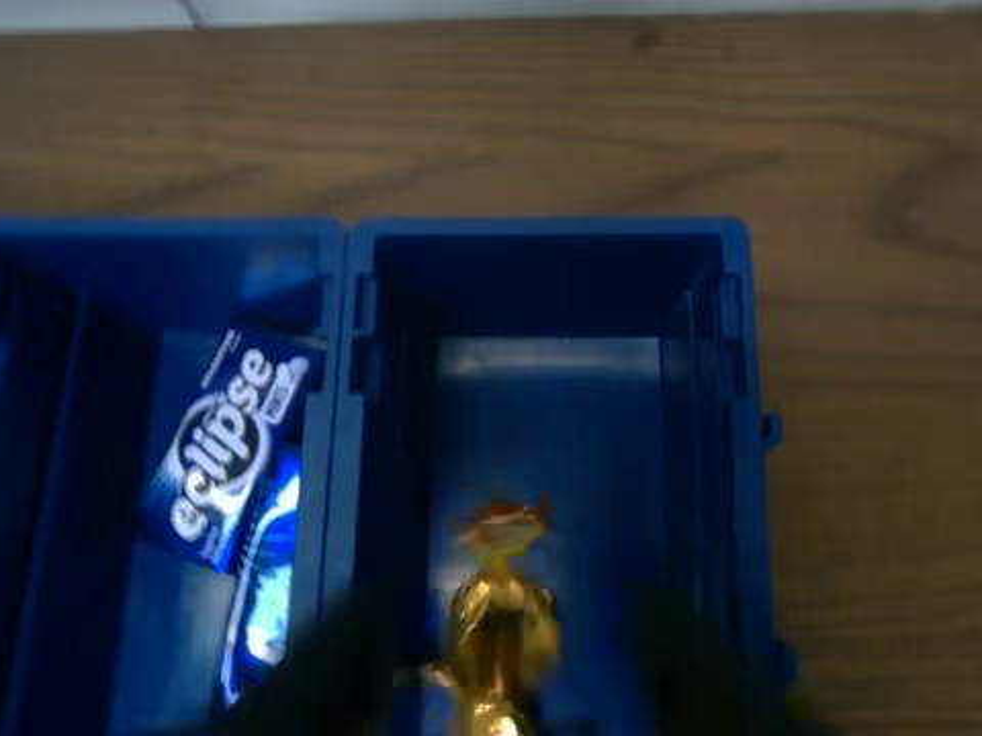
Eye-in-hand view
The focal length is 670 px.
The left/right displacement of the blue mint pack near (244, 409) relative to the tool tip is 9 cm left.
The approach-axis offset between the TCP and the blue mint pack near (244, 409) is 11 cm.
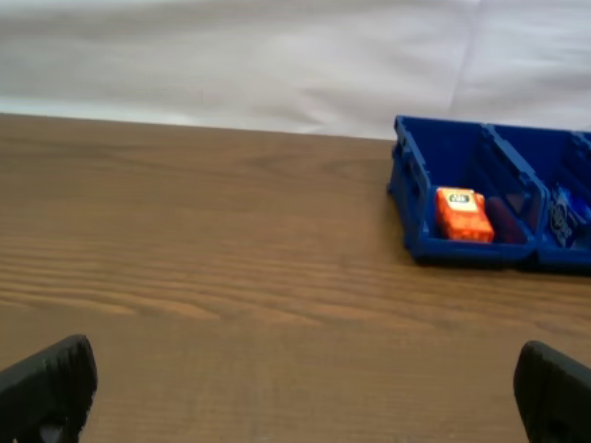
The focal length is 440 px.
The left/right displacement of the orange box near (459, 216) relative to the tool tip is 12 cm right.
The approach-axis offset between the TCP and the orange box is 27 cm.
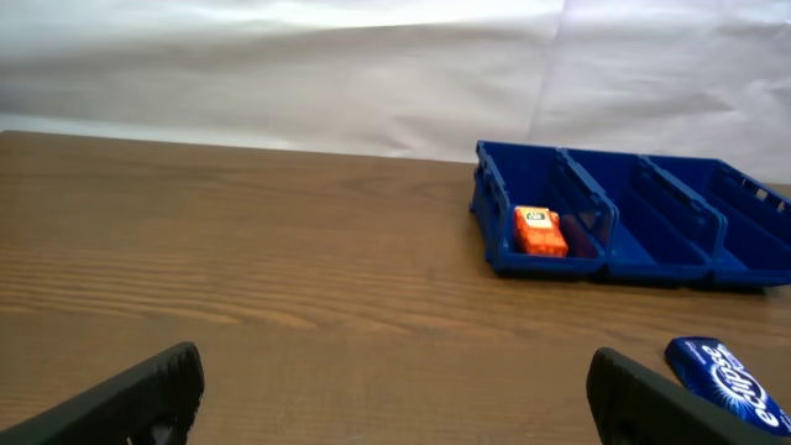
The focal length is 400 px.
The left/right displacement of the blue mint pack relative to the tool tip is 22 cm right.
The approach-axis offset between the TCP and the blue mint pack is 15 cm.
